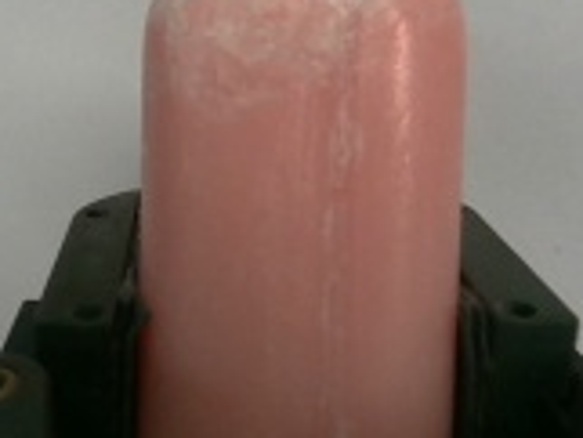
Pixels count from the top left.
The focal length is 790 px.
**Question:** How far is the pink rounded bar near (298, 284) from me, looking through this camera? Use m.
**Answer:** Approximately 0.072 m.

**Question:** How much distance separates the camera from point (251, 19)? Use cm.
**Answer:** Estimated at 7.0 cm.

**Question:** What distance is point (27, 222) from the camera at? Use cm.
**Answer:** The camera is 16.8 cm from point (27, 222).

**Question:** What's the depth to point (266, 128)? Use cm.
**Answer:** About 7.1 cm from the camera.

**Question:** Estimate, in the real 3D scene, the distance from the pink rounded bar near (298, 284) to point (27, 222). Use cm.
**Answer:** Straight line: 11.2 cm.

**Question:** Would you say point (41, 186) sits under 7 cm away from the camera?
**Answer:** no

